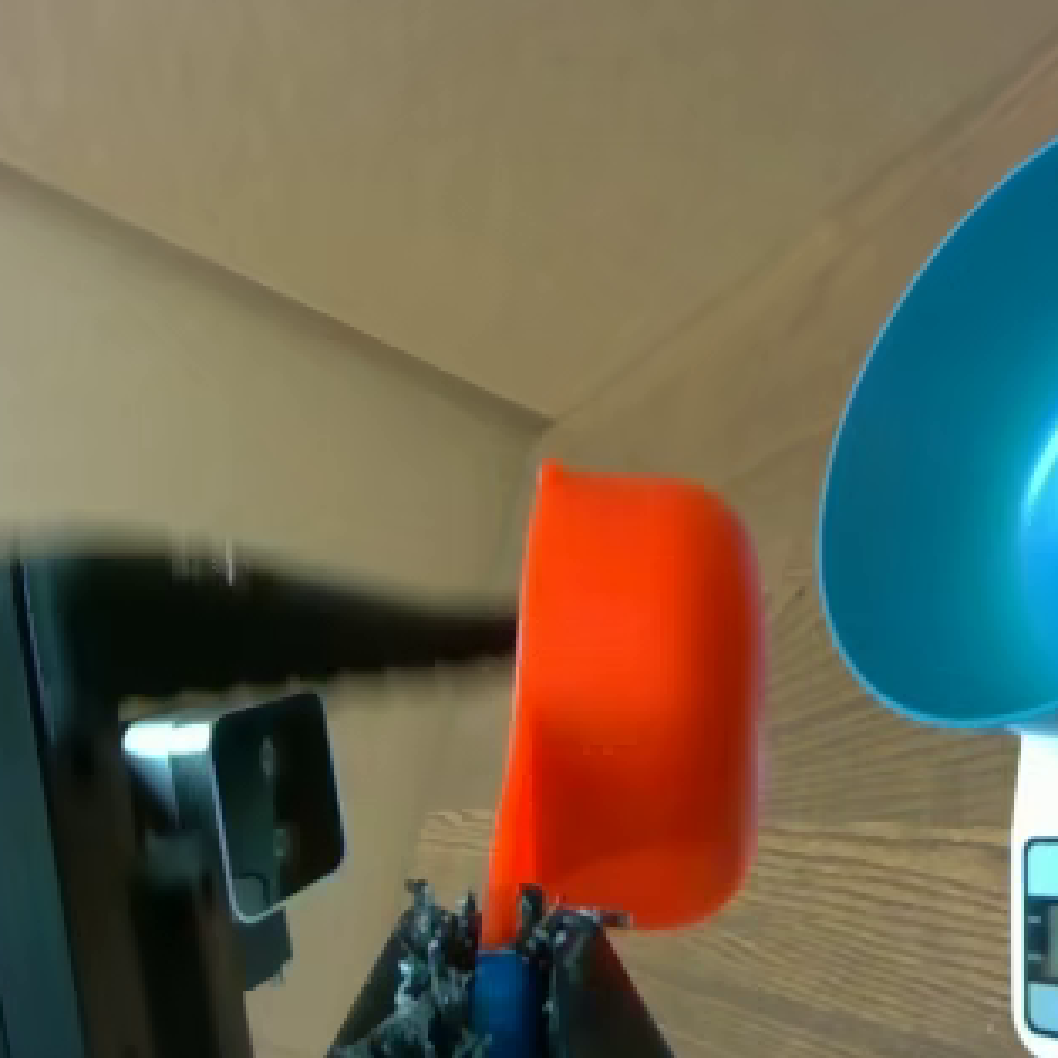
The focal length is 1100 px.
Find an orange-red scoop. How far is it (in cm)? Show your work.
Location: (628, 803)
Edges: (615, 909), (665, 480)
Size in pixels = √((665 − 615)² + (909 − 480)²) = 432 px
Real size ≈ 5.1 cm
Depth = focal length × real size ÷ size in pixels = 1100 × 5.1 ÷ 432 = 13.0 cm
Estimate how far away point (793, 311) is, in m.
0.664
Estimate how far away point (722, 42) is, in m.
0.569
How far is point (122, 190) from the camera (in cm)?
86.1
